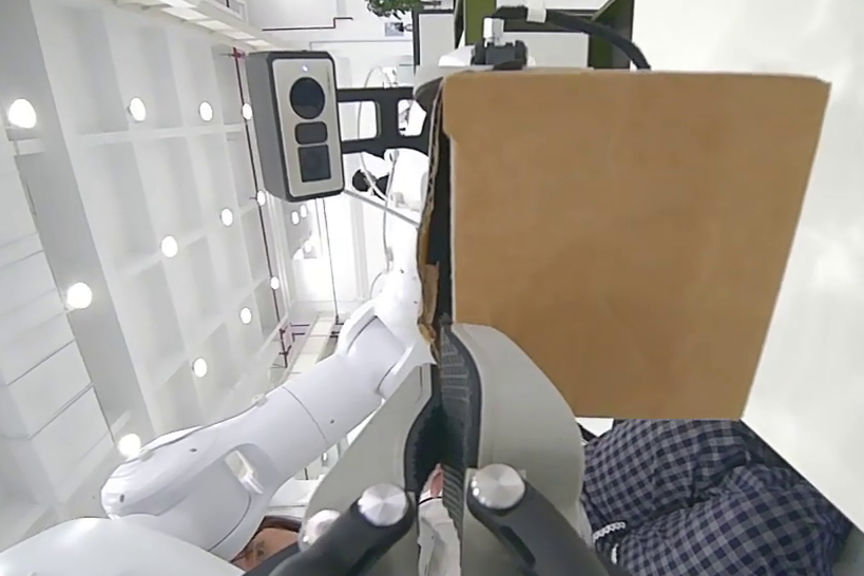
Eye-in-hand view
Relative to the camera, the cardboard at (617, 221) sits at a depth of 12.2 cm.
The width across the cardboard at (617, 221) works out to 9.4 cm.
